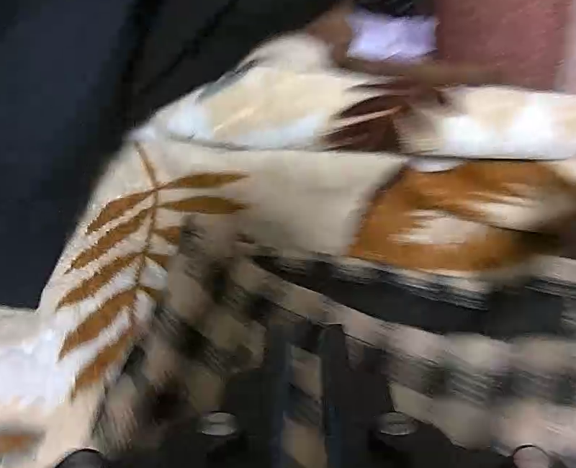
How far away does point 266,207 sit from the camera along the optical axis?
22.1 cm

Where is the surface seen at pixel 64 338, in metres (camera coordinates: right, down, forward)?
(-0.110, 0.052, 0.194)

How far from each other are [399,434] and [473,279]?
12.9cm

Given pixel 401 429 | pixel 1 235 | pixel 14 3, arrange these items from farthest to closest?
1. pixel 1 235
2. pixel 14 3
3. pixel 401 429

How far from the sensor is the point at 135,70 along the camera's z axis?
240 millimetres

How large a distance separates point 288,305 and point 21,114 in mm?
169

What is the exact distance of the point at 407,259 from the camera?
0.651 feet

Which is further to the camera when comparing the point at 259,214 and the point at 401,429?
the point at 259,214

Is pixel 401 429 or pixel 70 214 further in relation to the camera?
pixel 70 214

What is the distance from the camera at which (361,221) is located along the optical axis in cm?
21.1

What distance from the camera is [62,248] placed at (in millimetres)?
220

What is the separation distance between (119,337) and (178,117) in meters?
0.129

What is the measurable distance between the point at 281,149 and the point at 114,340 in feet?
0.422

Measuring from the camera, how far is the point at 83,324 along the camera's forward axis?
0.645 feet

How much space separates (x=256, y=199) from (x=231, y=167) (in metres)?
0.024

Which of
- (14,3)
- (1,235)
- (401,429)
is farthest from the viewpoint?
(1,235)

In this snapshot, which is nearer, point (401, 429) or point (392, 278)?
point (401, 429)

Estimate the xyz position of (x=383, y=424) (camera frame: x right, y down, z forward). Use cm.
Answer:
(1.8, 3.6, 7.7)

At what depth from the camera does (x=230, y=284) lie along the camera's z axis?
0.667ft

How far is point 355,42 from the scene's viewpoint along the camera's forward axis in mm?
232

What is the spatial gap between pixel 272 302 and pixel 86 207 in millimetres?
122

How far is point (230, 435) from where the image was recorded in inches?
3.01

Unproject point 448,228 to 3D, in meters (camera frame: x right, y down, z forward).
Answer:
(0.077, -0.002, 0.201)
